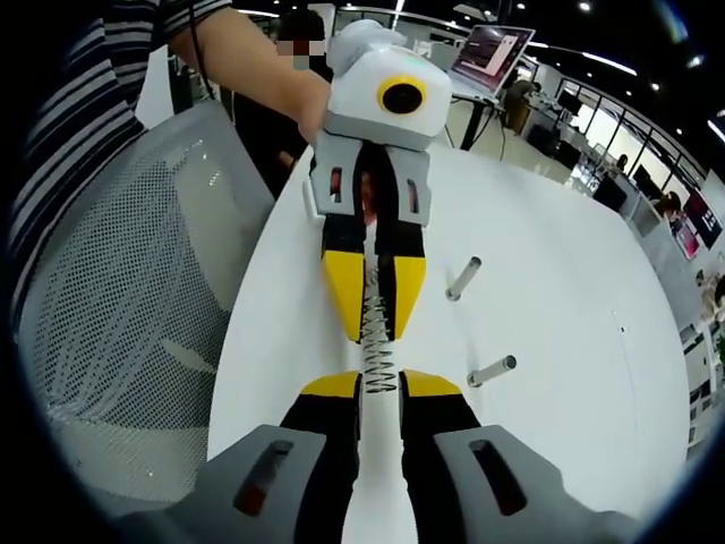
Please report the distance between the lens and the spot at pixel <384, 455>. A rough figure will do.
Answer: Approximately 144 millimetres
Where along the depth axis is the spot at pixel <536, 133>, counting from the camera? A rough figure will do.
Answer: Approximately 3335 millimetres
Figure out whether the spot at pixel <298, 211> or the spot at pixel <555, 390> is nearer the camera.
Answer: The spot at pixel <555, 390>
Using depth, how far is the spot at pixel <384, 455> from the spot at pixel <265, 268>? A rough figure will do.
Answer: Approximately 212 millimetres
